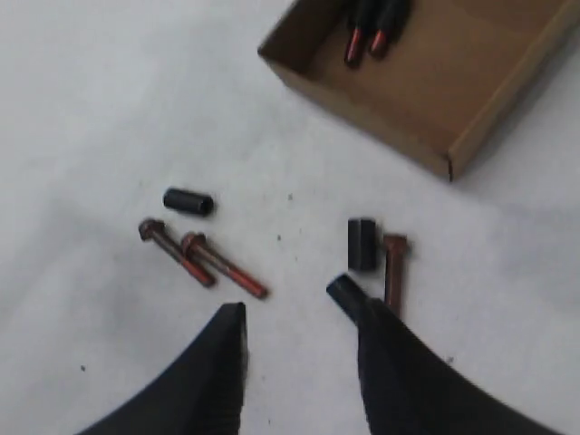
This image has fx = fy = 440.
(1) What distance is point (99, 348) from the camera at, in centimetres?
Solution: Its depth is about 34.4 centimetres.
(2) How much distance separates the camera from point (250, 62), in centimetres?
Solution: About 35.8 centimetres.
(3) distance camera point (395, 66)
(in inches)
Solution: Roughly 12.4 inches.
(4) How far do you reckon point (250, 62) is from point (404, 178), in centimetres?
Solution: About 15.9 centimetres.
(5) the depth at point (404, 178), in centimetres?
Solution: It's roughly 29.6 centimetres from the lens.
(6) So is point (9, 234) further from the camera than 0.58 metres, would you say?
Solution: nope
